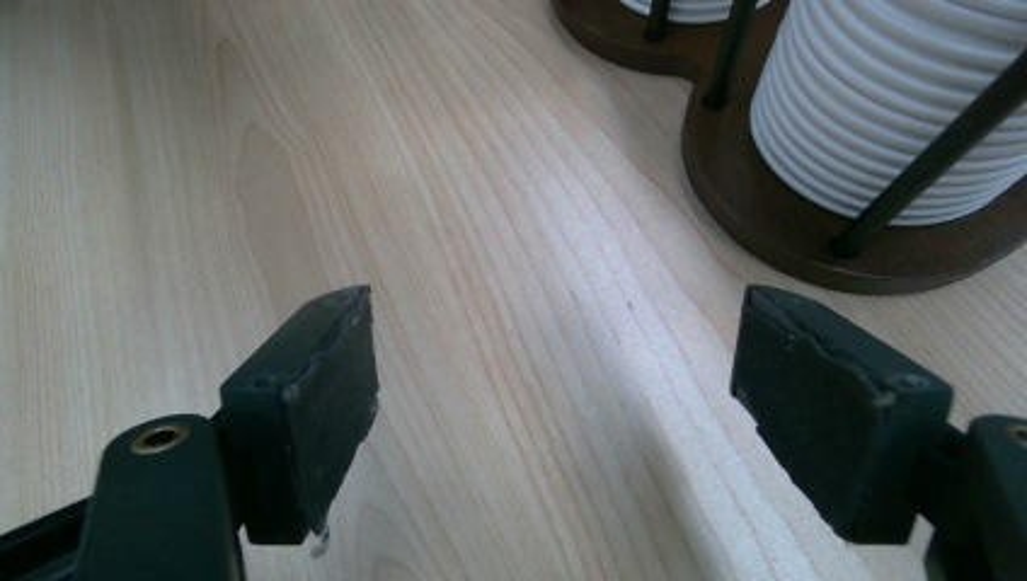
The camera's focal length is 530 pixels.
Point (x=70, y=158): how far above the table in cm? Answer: 0.0 centimetres
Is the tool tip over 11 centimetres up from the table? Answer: No
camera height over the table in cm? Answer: 15.3 centimetres
